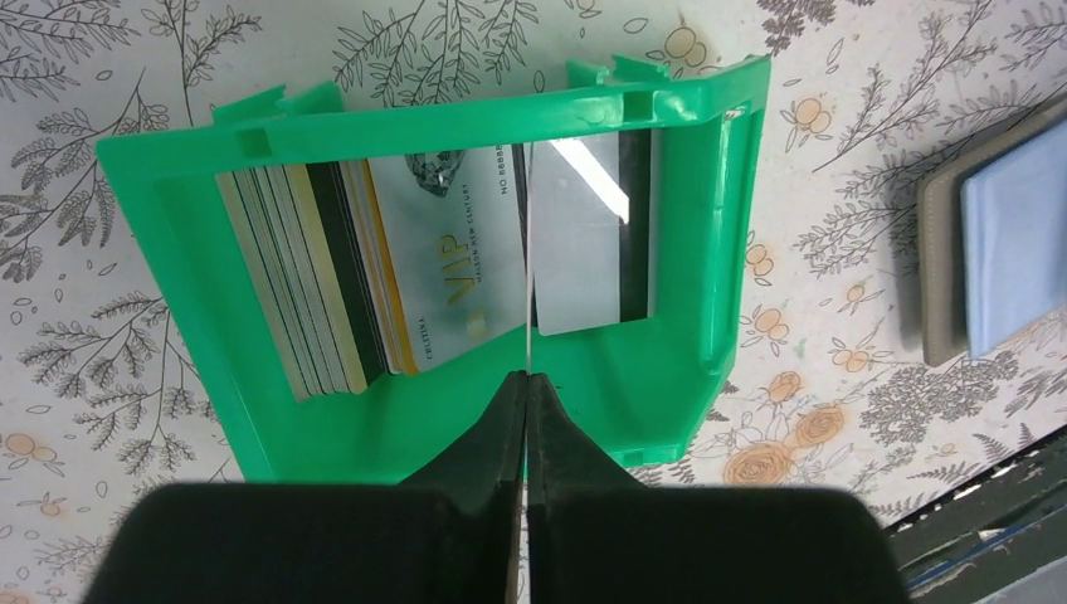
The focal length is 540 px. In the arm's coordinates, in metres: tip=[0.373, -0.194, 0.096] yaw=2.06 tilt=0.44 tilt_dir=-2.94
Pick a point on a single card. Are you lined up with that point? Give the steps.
Single card: pixel (529, 252)
Going straight down, the gripper lands at: (506, 277)
Offset right in the picture: about 0.010 m
Offset up in the picture: about 0.010 m
Picture right, in the arm's axes = (cos(yaw), sin(yaw)) = (cos(2.06), sin(2.06)) = (-0.470, 0.883)
Picture up, in the arm's axes = (-sin(yaw), cos(yaw)) = (-0.883, -0.470)
Move = offset right * picture right + offset up * picture up = 0.010 * (-0.470, 0.883) + 0.010 * (-0.883, -0.470) = (-0.014, 0.004) m
Target = tip + move = (0.373, -0.194) + (-0.014, 0.004) = (0.359, -0.190) m
Distance to move = sqrt((-0.014)^2 + 0.004^2) = 0.015 m
Lined up (within 0.02 m)? 0.015 < 0.02, so yes
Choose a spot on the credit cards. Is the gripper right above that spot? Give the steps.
Credit cards: pixel (378, 271)
Going straight down, the gripper lands at: (506, 277)
Offset right in the picture: about -0.045 m
Offset up in the picture: about 0.013 m
Picture right, in the arm's axes = (cos(yaw), sin(yaw)) = (cos(2.06), sin(2.06)) = (-0.470, 0.883)
Picture up, in the arm's axes = (-sin(yaw), cos(yaw)) = (-0.883, -0.470)
Move = offset right * picture right + offset up * picture up = -0.045 * (-0.470, 0.883) + 0.013 * (-0.883, -0.470) = (0.010, -0.046) m
Target = tip + move = (0.373, -0.194) + (0.010, -0.046) = (0.383, -0.240) m
Distance to move = sqrt(0.010^2 + (-0.046)^2) = 0.047 m
Lined up (within 0.02 m)? 0.047 >= 0.02, so no
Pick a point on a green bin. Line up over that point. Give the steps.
Green bin: pixel (441, 120)
Going straight down, the gripper lands at: (506, 277)
Offset right in the picture: about -0.019 m
Offset up in the picture: about 0.067 m
Picture right, in the arm's axes = (cos(yaw), sin(yaw)) = (cos(2.06), sin(2.06)) = (-0.470, 0.883)
Picture up, in the arm's axes = (-sin(yaw), cos(yaw)) = (-0.883, -0.470)
Move = offset right * picture right + offset up * picture up = -0.019 * (-0.470, 0.883) + 0.067 * (-0.883, -0.470) = (-0.050, -0.048) m
Target = tip + move = (0.373, -0.194) + (-0.050, -0.048) = (0.323, -0.242) m
Distance to move = sqrt((-0.050)^2 + (-0.048)^2) = 0.069 m
Lined up to begin with (within 0.02 m)? 0.069 >= 0.02, so no
